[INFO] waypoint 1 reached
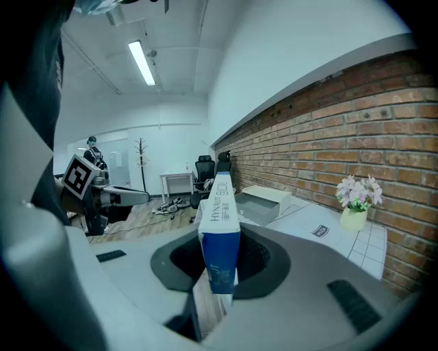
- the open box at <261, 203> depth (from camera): 51.1 centimetres
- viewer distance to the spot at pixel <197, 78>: 210.4 centimetres
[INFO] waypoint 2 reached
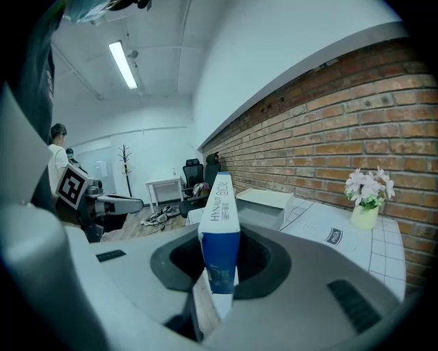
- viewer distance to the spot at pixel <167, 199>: 273.7 centimetres
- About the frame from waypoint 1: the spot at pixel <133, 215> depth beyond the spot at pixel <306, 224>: 143.7 centimetres
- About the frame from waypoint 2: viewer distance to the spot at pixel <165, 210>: 196.7 centimetres
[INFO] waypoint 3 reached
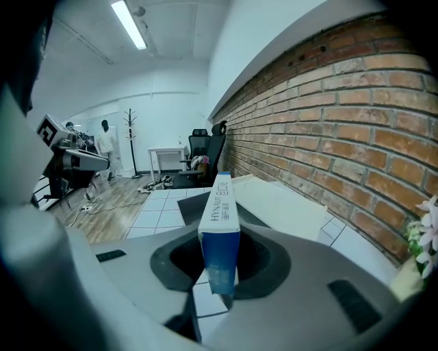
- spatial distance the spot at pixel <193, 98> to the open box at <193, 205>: 289.3 centimetres
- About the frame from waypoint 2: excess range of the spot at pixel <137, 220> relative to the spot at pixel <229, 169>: 40.5 centimetres
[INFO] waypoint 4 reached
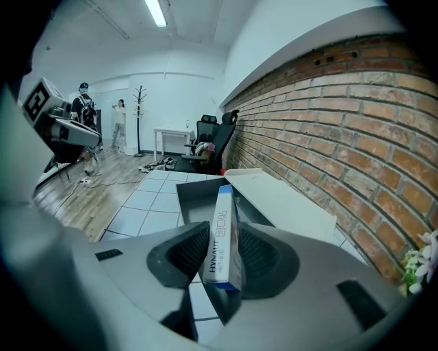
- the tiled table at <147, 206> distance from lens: 20.0 centimetres
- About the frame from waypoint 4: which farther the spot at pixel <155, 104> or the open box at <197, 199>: the spot at pixel <155, 104>
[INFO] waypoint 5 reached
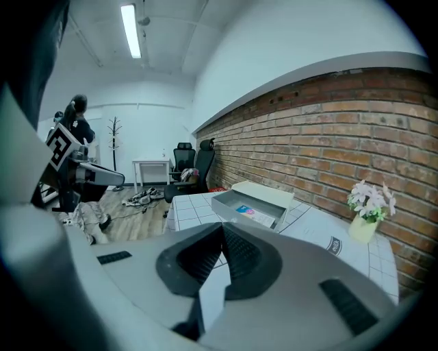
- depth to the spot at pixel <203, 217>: 34.2 centimetres
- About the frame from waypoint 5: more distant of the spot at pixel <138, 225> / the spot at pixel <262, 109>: the spot at pixel <138, 225>
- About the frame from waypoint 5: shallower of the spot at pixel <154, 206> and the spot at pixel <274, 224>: the spot at pixel <274, 224>
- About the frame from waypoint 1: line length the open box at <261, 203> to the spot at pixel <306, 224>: 23.9 centimetres
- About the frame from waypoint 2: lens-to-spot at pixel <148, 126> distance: 245.2 centimetres
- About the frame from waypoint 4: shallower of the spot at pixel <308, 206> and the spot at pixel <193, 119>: the spot at pixel <308, 206>
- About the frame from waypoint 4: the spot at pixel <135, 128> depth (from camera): 218.2 centimetres
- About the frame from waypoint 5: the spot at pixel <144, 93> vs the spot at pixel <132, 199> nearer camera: the spot at pixel <132, 199>
